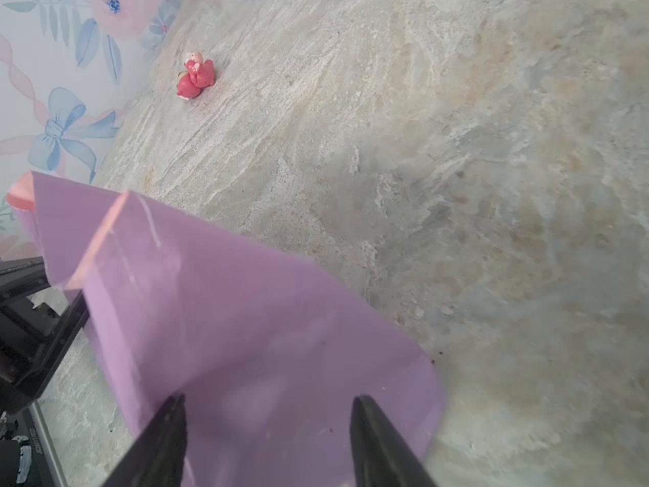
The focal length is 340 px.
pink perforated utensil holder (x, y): not in this picture
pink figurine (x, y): (195, 78)
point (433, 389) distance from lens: 20.8 centimetres
